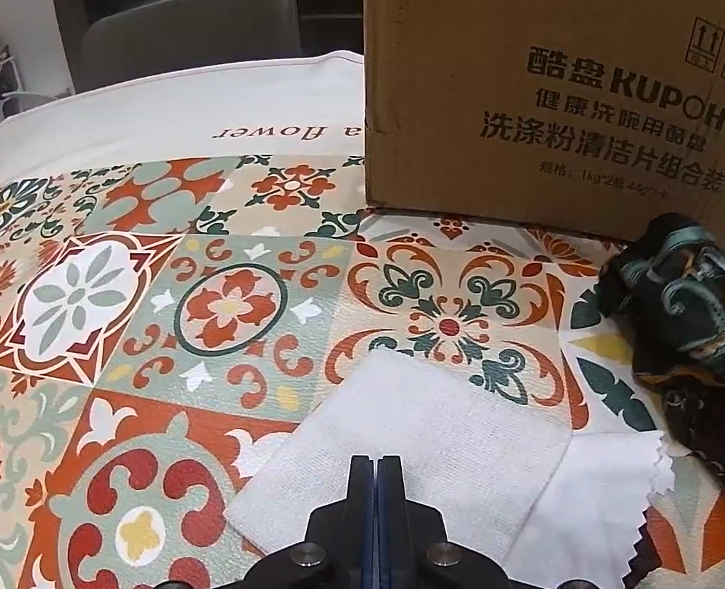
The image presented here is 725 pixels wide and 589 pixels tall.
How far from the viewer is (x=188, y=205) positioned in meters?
0.246

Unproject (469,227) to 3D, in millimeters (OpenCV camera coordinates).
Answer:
(55, -35, 221)

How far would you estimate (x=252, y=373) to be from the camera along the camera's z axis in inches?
6.22

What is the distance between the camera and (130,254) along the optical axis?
0.217 m

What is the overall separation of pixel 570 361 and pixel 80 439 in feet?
0.640

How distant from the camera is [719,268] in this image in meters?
0.126

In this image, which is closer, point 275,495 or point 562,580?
point 562,580

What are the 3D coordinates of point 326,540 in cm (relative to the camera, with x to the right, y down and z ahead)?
(-0.8, 5.1, 8.1)

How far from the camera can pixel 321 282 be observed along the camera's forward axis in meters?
0.192

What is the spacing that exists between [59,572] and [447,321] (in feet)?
0.578

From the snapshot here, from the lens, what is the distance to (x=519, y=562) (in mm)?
96

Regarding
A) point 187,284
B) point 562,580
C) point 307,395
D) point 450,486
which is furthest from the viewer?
point 187,284

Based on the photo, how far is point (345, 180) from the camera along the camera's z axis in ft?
0.844

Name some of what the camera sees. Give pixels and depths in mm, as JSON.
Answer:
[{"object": "box", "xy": [564, 80], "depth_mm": 159}, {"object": "grey chair", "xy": [185, 37], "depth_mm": 539}, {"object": "thinner white cloth", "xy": [593, 506], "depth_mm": 96}, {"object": "scarf", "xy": [715, 329], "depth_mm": 119}, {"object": "white towel", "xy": [415, 451], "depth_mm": 128}]

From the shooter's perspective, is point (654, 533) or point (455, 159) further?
point (455, 159)

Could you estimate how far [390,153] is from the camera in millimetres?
201

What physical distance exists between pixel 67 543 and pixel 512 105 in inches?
9.64

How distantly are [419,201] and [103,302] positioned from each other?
166 millimetres
